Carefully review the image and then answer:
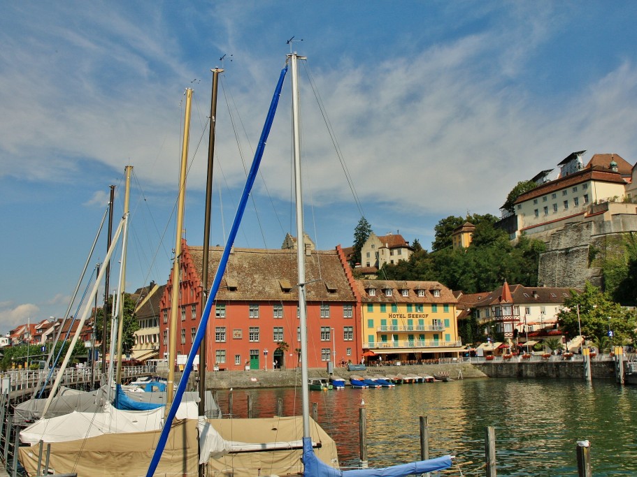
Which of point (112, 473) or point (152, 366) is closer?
point (112, 473)

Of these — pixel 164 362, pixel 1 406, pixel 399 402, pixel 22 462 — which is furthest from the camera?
pixel 164 362

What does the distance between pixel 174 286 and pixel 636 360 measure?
55155 mm

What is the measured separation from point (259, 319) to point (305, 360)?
209ft

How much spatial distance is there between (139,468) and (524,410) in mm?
31801

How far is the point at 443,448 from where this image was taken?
29227mm

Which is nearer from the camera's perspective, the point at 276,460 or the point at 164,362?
the point at 276,460

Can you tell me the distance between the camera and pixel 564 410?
42.0m

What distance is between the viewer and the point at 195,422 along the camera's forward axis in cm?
1969

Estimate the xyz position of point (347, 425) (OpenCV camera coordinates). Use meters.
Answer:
(1.80, 11.77, 37.17)

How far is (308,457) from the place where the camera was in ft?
54.2

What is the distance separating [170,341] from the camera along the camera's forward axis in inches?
976

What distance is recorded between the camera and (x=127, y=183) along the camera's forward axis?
34787mm

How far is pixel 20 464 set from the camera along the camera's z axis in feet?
70.8

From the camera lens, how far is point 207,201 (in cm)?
2690

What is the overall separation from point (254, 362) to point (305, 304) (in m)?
62.8

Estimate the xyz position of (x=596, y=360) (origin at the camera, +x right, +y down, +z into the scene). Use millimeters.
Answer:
(32244, 14143, 68530)

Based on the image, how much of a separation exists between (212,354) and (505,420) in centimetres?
4538

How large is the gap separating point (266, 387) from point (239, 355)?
9423 mm

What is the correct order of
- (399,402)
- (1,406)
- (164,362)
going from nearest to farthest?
(1,406) → (399,402) → (164,362)

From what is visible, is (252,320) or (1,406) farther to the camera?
(252,320)

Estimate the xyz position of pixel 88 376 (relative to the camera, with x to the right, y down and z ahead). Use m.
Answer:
(-22.32, 13.44, 57.67)

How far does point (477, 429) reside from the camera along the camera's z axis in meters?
34.5
